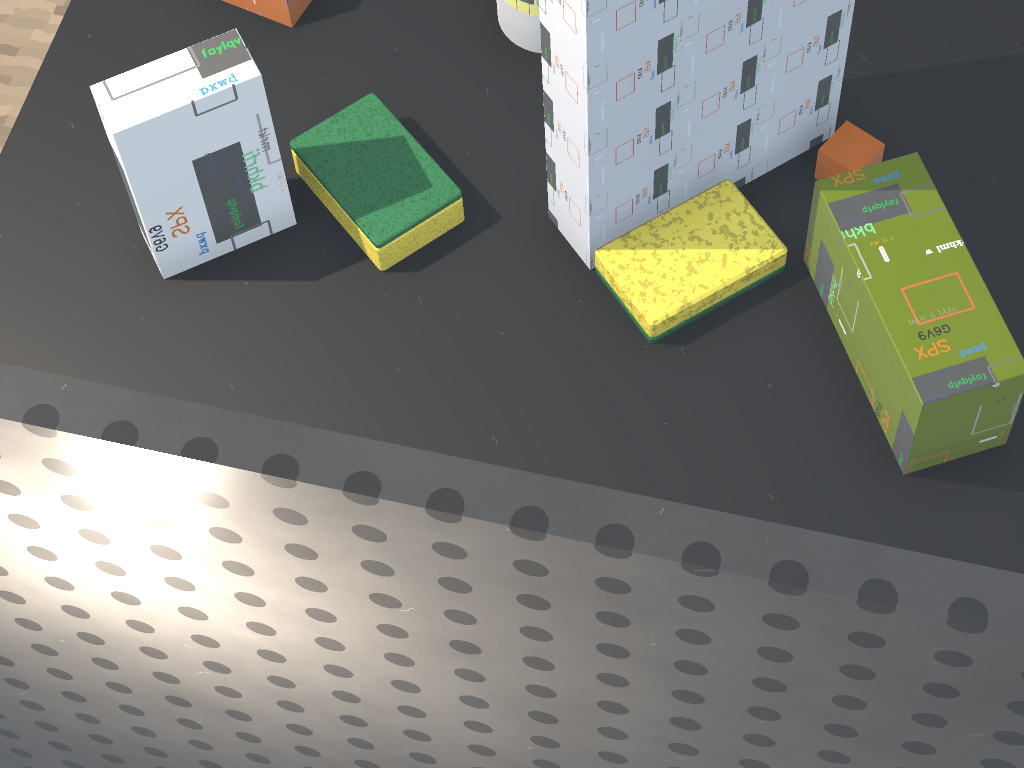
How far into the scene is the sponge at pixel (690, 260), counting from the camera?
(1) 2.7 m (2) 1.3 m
(2)
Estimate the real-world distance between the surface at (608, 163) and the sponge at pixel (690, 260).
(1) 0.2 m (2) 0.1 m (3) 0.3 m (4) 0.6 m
(2)
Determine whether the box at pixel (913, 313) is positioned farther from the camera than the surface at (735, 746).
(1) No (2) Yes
(2)
